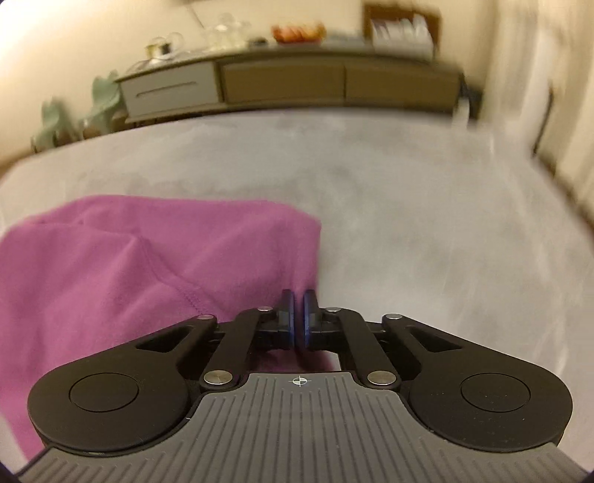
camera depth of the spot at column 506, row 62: 899 mm
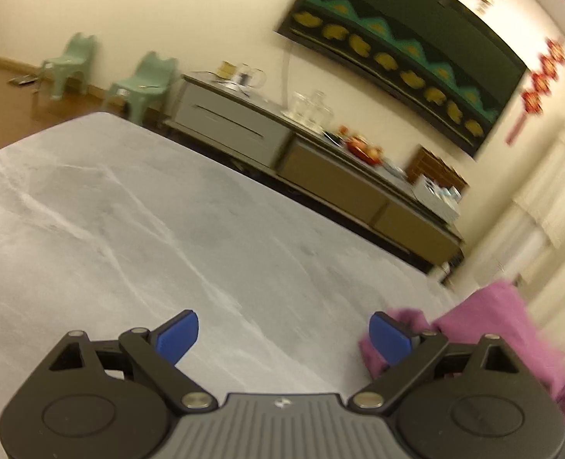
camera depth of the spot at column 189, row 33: 1384 mm
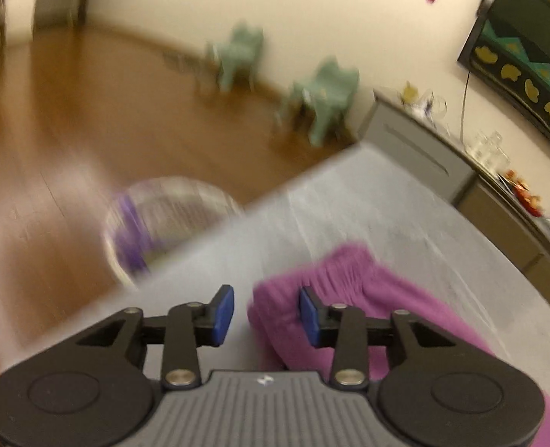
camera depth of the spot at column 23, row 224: 657 mm
